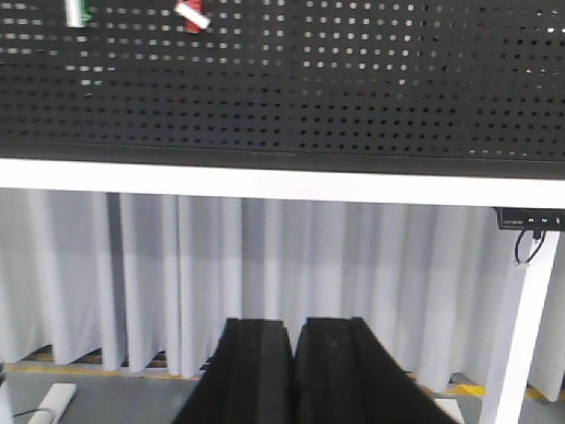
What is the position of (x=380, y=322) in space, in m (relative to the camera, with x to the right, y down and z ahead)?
(0.279, 0.314, 1.530)

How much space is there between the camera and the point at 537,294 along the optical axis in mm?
979

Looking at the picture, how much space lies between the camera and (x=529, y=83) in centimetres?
62.5

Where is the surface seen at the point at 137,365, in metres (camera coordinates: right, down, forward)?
(-0.424, 0.450, 1.605)

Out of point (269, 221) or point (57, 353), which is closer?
point (269, 221)

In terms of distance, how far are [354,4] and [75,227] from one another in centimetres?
113.8

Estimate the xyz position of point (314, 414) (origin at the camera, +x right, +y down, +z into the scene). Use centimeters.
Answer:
(0.5, 3.1, 8.2)

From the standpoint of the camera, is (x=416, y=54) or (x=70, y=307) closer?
(x=416, y=54)

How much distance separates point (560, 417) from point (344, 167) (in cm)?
128.1

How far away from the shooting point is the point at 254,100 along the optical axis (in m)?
0.64

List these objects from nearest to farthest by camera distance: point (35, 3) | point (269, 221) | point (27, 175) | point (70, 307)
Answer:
1. point (35, 3)
2. point (27, 175)
3. point (269, 221)
4. point (70, 307)

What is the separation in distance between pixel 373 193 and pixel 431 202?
7.1 centimetres

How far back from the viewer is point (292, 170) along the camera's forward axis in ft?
2.20

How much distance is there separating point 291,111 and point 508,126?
259mm

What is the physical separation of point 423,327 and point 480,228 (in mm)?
332

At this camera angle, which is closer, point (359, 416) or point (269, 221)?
point (359, 416)

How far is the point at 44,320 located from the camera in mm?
1688

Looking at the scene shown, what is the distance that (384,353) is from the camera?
101 mm

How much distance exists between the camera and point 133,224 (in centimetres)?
145.0

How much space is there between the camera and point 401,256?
1.47 m

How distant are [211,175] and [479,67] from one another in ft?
1.10

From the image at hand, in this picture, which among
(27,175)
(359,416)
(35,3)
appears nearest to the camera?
(359,416)

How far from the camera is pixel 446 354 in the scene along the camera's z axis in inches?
60.52
